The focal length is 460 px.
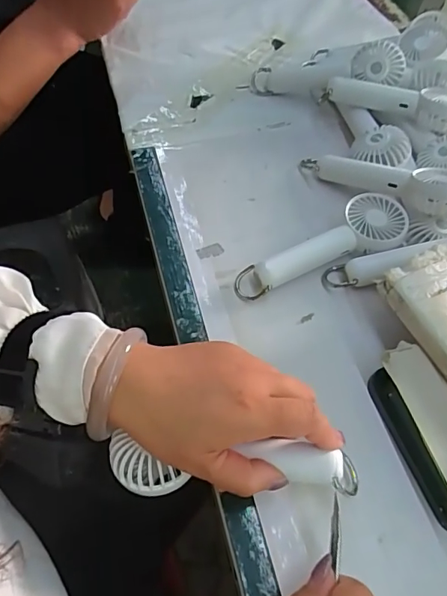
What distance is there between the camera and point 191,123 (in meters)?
0.502

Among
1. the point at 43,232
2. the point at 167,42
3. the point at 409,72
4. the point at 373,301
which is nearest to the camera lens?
the point at 373,301

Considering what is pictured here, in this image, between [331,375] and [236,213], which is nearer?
[331,375]

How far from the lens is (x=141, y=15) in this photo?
23.98 inches

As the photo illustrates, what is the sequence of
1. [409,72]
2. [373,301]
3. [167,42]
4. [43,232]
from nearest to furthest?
[373,301], [409,72], [167,42], [43,232]

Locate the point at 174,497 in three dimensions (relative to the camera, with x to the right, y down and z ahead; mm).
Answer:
(-50, 205, 481)

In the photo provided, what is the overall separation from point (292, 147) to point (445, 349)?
28.0 cm

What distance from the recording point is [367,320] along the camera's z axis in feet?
1.251

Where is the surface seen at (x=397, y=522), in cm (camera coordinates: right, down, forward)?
(11.4, 14.6, 30.1)

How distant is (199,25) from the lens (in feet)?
2.058

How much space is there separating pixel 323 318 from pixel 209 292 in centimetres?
9.7

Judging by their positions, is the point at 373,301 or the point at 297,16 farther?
the point at 297,16

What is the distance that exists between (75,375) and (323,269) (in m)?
0.231

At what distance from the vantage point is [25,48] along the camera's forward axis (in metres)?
0.492

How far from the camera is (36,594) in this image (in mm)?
248

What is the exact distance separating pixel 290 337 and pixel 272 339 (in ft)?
0.051

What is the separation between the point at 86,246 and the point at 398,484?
45.91 inches

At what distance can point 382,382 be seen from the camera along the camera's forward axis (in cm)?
34.2

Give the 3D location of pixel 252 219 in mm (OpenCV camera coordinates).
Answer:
(28, -74, 437)

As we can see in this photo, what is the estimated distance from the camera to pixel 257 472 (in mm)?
274

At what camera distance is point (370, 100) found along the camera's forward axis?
0.487m

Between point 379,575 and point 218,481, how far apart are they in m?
0.117
